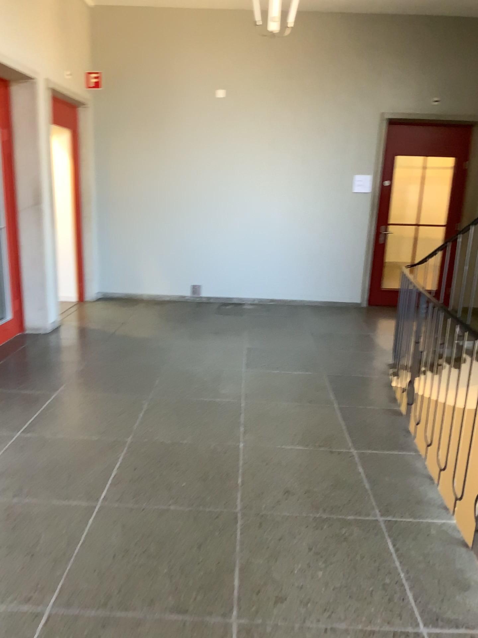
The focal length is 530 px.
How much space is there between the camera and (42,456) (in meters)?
2.96

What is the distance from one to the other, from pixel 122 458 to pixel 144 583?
98cm

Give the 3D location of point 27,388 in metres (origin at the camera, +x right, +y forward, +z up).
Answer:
(-1.53, 3.86, -0.56)

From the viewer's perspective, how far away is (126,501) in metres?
2.59

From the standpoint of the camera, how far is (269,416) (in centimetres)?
360

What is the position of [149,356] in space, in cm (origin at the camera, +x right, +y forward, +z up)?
(-78, 468, -39)

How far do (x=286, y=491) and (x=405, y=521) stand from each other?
1.95 ft

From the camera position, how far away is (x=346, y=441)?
328 centimetres

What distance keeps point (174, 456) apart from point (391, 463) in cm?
124

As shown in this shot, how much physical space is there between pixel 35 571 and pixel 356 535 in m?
1.37

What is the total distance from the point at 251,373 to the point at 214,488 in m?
1.69

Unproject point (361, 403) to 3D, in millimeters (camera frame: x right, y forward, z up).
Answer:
(894, 3852, -666)

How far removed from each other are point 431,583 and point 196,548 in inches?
38.1

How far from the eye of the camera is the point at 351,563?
2.22 metres

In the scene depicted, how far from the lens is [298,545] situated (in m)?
2.32

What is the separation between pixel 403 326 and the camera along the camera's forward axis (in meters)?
3.54

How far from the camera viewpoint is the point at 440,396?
10.3 ft

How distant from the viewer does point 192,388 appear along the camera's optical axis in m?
4.01
